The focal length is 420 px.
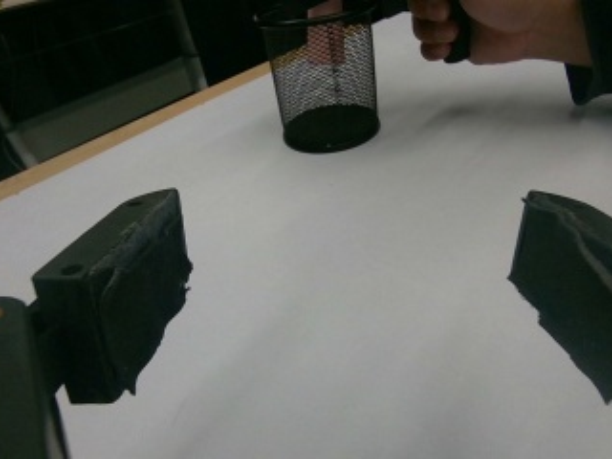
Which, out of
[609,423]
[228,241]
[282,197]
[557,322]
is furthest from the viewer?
[282,197]

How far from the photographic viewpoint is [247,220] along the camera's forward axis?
0.27 metres

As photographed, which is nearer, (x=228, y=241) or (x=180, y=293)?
(x=180, y=293)

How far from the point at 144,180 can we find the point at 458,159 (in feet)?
0.81

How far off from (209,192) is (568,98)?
12.08 inches

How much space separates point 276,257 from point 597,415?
0.534ft

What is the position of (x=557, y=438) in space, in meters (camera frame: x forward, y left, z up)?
(0.138, -0.086, -0.072)

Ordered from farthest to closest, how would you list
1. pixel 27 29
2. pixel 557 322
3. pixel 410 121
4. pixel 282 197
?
pixel 27 29, pixel 410 121, pixel 282 197, pixel 557 322

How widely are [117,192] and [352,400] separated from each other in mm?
258

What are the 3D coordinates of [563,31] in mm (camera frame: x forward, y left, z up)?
(279, -179, 138)

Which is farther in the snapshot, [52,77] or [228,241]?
[52,77]

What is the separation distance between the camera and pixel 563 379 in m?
0.15

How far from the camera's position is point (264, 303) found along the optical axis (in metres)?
0.21

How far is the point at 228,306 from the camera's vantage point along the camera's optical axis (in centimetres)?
21.4

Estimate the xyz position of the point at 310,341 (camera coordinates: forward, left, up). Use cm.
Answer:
(18.8, -0.2, -5.1)

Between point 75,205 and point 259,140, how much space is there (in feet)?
0.51

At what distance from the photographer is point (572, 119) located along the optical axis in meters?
0.31

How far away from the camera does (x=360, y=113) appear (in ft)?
1.06

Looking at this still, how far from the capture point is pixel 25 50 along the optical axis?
57.52 inches

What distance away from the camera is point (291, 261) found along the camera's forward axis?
234 mm

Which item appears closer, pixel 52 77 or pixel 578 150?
pixel 578 150

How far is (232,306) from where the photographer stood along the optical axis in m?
0.21

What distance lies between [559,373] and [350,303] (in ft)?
0.30
